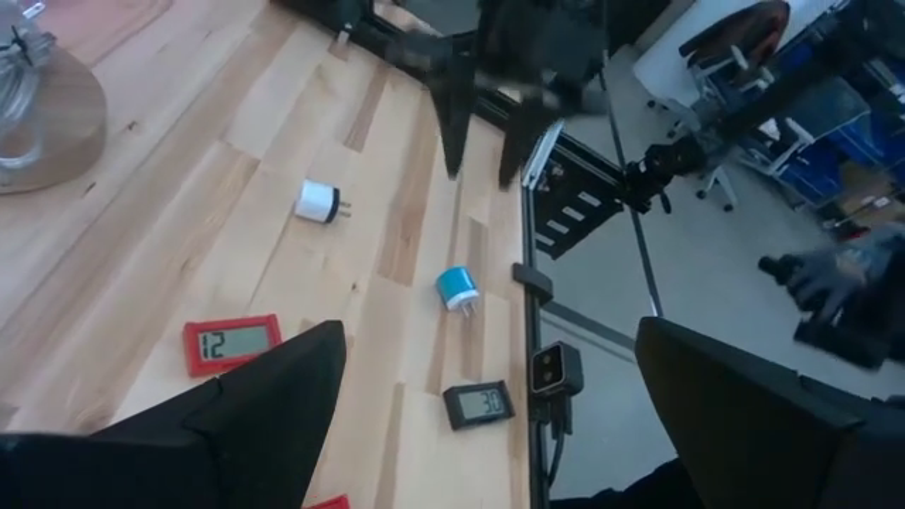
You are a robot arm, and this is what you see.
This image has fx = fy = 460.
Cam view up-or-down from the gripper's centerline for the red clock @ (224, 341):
Down.
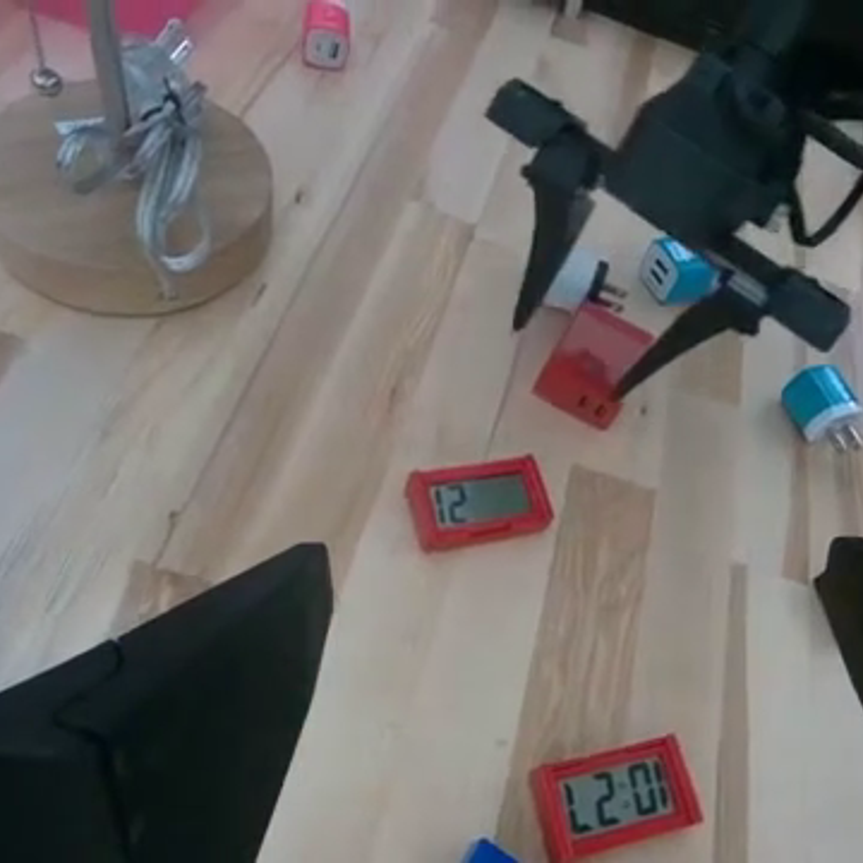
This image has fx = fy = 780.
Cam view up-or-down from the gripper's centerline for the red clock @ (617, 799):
Down.
